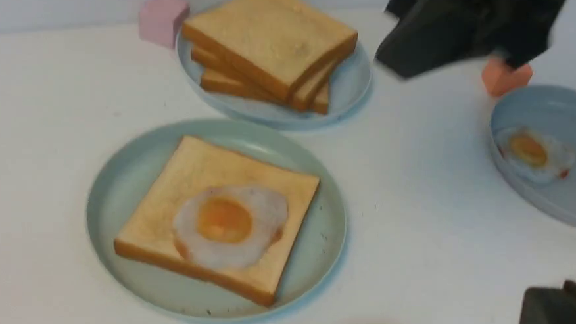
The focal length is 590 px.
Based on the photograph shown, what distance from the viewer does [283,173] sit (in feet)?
1.486

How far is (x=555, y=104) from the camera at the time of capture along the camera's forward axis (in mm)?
617

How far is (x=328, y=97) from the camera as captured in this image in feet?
1.864

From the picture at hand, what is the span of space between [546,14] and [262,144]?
11.70 inches

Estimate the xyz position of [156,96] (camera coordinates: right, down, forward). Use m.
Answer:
(-0.117, -0.059, 0.544)

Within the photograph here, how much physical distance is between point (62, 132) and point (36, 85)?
0.063 meters

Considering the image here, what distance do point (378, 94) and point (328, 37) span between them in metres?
0.094

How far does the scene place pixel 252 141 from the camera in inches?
20.47

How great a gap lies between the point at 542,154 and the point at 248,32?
1.001 feet

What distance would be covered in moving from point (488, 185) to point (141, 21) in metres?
0.361

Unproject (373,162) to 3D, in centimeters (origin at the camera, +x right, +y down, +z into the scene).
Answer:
(8.0, 0.1, 55.1)

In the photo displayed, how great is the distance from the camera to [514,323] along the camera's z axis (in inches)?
17.80

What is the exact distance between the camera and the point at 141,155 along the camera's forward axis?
1.583 feet

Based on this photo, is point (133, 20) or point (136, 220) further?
point (133, 20)

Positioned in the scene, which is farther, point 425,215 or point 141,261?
point 425,215

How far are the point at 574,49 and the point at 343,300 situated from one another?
0.487 m

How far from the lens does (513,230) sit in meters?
0.518

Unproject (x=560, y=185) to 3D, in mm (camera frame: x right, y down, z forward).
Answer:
(262, 23, 555)

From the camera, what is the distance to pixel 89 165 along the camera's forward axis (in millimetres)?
481

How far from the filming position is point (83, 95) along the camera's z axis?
0.531m
